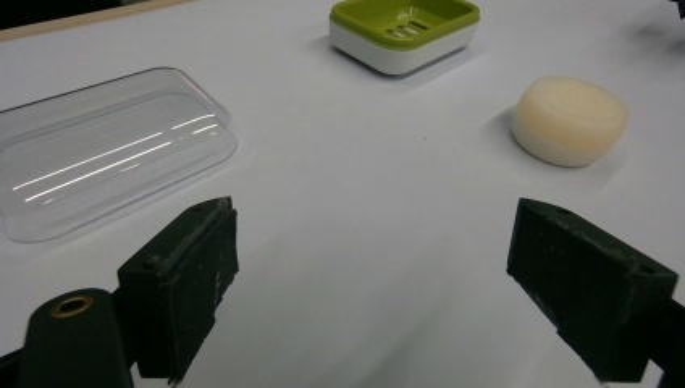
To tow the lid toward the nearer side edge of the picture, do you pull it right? no
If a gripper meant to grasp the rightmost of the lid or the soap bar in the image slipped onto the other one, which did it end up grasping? the lid
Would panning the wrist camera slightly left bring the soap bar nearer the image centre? no
